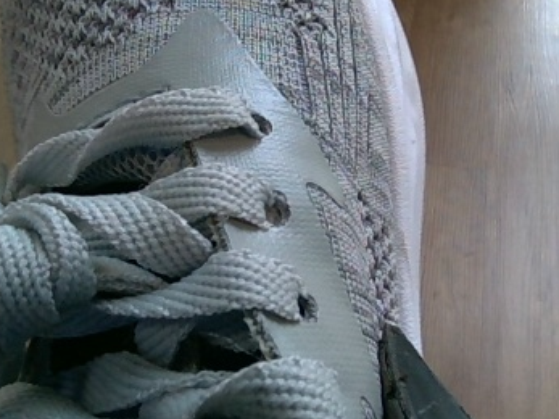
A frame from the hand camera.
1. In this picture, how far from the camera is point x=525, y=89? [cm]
about 78.5 cm
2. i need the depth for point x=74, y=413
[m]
about 0.075 m
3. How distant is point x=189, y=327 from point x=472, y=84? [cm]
about 78.9 cm
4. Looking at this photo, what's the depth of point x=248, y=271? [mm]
about 72 mm
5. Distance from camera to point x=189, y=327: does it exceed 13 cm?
no
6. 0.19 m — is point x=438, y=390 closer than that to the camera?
yes
